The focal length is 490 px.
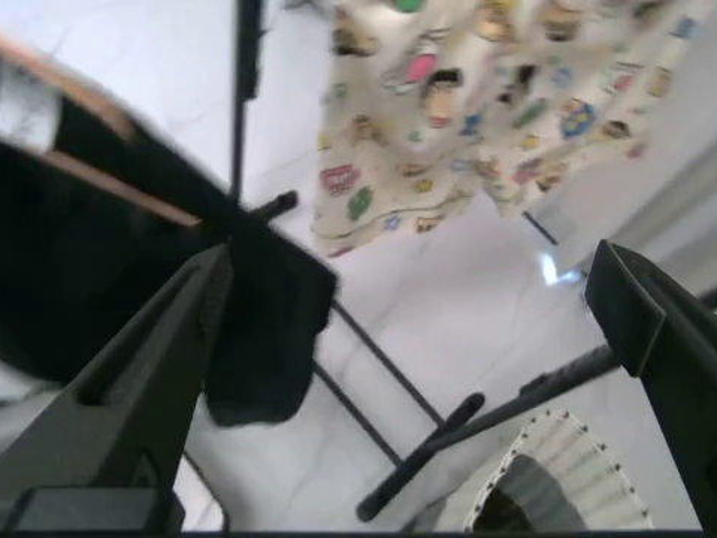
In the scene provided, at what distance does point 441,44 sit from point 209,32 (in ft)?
4.572

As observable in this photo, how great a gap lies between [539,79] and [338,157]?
22.5 cm

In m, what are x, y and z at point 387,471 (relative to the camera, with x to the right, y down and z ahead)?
(0.064, 0.441, 1.046)

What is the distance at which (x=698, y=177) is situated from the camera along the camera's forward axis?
39.24 inches

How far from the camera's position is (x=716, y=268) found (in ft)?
3.676

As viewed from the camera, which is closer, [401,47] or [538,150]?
[401,47]

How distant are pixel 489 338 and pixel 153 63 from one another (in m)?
1.257

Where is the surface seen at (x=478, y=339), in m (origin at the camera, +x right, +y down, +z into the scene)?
(0.316, 0.186, 1.256)

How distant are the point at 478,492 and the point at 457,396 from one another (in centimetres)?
53.7

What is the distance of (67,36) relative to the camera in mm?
1421

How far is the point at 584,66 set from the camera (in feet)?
1.619

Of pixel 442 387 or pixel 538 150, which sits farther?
pixel 442 387

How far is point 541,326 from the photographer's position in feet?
4.342

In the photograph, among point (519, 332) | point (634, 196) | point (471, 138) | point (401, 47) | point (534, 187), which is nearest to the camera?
point (401, 47)

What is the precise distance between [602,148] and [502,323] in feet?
2.505

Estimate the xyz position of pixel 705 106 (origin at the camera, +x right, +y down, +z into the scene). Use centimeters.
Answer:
(69.9, -32.6, 93.4)

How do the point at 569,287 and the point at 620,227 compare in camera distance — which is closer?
the point at 620,227

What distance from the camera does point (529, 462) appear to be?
830mm

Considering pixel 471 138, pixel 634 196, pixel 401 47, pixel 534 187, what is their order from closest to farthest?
pixel 401 47 < pixel 471 138 < pixel 534 187 < pixel 634 196

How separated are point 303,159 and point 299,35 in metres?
0.547

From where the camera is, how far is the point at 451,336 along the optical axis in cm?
124.4

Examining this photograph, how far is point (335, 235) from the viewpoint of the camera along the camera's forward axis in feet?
2.017

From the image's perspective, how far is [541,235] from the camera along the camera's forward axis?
1.473 meters
